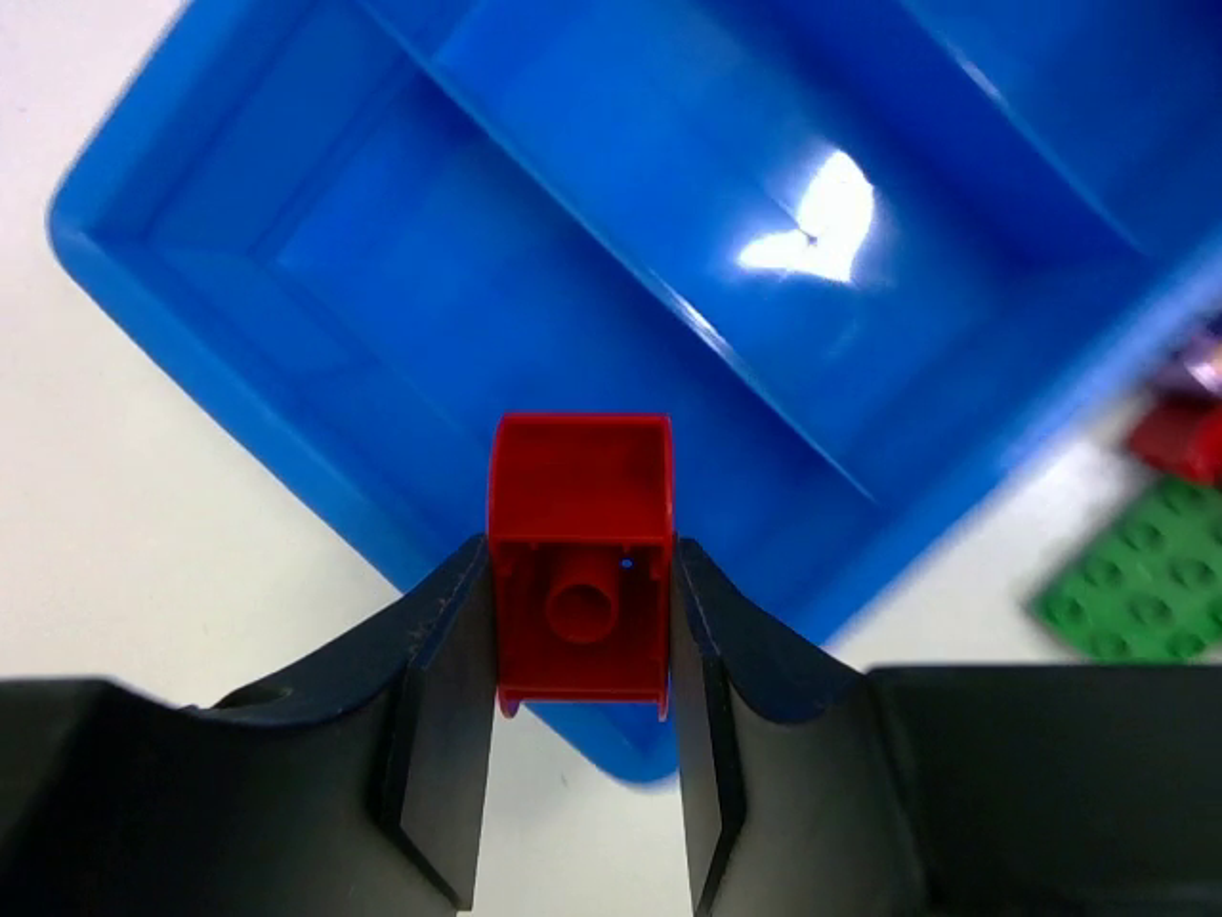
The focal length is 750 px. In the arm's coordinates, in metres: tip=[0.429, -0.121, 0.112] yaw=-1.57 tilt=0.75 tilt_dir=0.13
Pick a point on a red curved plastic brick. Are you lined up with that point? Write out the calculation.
Red curved plastic brick: pixel (579, 482)
Where the gripper would land if lowered straight down: (584, 552)
Error right in the picture ≈ 0.000 m
Error up in the picture ≈ 0.015 m
Picture right, in the arm's axes = (cos(yaw), sin(yaw)) = (cos(-1.57), sin(-1.57)) = (0.001, -1.000)
Picture up, in the arm's axes = (-sin(yaw), cos(yaw)) = (1.000, 0.001)
Move = error right × picture right + error up × picture up = 0.000 × (0.001, -1.000) + 0.015 × (1.000, 0.001) = (0.015, 0.000) m
Target = tip + move = (0.429, -0.121) + (0.015, 0.000) = (0.444, -0.121) m
Length of the move = √(0.015² + 0.000²) = 0.015 m
Lined up (within 0.02 m)? 0.015 < 0.02, so yes
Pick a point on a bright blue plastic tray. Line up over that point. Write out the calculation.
Bright blue plastic tray: pixel (863, 237)
Where the gripper would land if lowered straight down: (584, 552)
Error right in the picture ≈ 0.071 m
Error up in the picture ≈ 0.075 m
Picture right, in the arm's axes = (cos(yaw), sin(yaw)) = (cos(-1.57), sin(-1.57)) = (0.001, -1.000)
Picture up, in the arm's axes = (-sin(yaw), cos(yaw)) = (1.000, 0.001)
Move = error right × picture right + error up × picture up = 0.071 × (0.001, -1.000) + 0.075 × (1.000, 0.001) = (0.075, -0.071) m
Target = tip + move = (0.429, -0.121) + (0.075, -0.071) = (0.504, -0.192) m
Length of the move = √(0.075² + (-0.071)²) = 0.103 m
Already lined up (within 0.02 m)? 0.103 ≥ 0.02, so no
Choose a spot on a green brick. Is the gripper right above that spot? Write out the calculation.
Green brick: pixel (1138, 600)
Where the gripper would land if lowered straight down: (584, 552)
Error right in the picture ≈ 0.157 m
Error up in the picture ≈ -0.036 m
Picture right, in the arm's axes = (cos(yaw), sin(yaw)) = (cos(-1.57), sin(-1.57)) = (0.001, -1.000)
Picture up, in the arm's axes = (-sin(yaw), cos(yaw)) = (1.000, 0.001)
Move = error right × picture right + error up × picture up = 0.157 × (0.001, -1.000) + (-0.036) × (1.000, 0.001) = (-0.036, -0.157) m
Target = tip + move = (0.429, -0.121) + (-0.036, -0.157) = (0.393, -0.278) m
Length of the move = √((-0.036)² + (-0.157)²) = 0.161 m
Lined up (within 0.02 m)? 0.161 ≥ 0.02, so no
